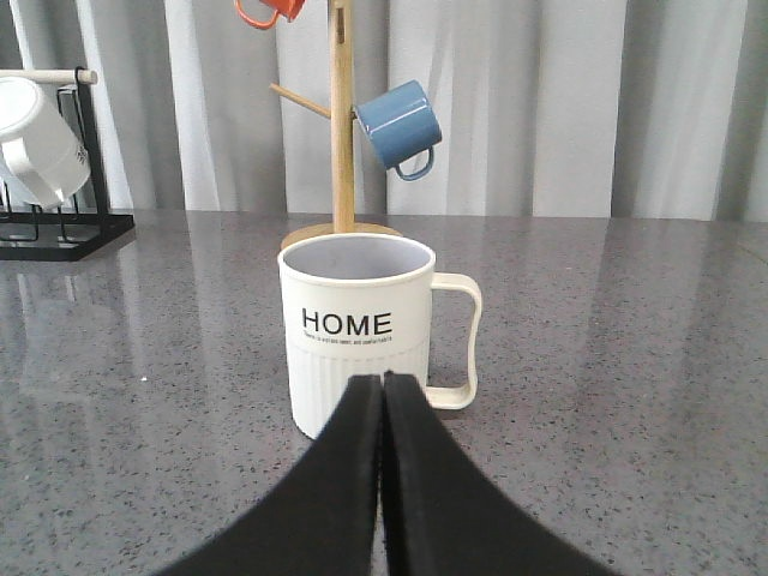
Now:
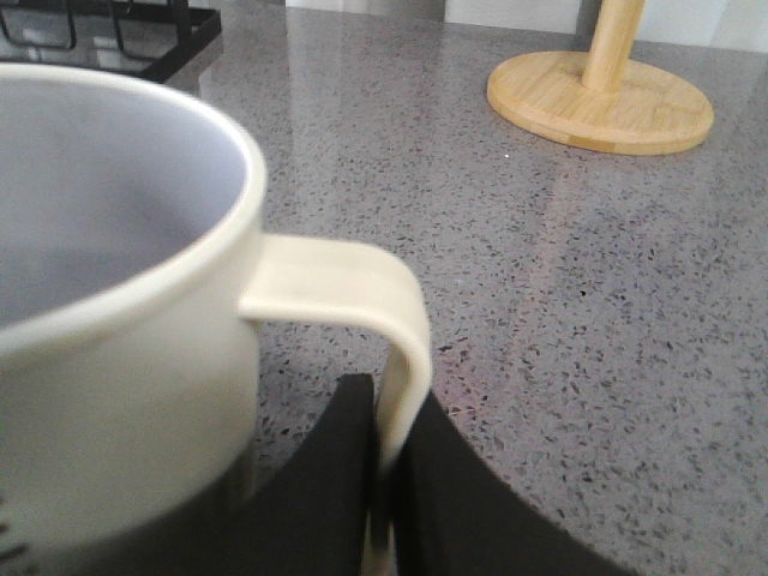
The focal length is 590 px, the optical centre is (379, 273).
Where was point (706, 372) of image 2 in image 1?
hidden
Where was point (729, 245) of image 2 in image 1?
hidden
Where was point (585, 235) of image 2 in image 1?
hidden
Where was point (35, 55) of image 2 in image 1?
[14, 245]
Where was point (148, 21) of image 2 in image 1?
[88, 224]
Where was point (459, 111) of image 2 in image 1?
[259, 256]
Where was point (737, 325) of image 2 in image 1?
hidden
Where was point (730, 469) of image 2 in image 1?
hidden
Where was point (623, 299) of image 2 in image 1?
hidden
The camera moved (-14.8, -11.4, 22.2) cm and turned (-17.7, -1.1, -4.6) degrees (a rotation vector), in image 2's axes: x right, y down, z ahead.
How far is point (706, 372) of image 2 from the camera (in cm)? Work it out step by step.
Same point in image 1: hidden, so can't triangulate
Depth by eye ≈ 19.5 cm
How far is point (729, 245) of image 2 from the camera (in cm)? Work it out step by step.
Same point in image 1: hidden, so can't triangulate
Depth by eye ≈ 25.5 cm
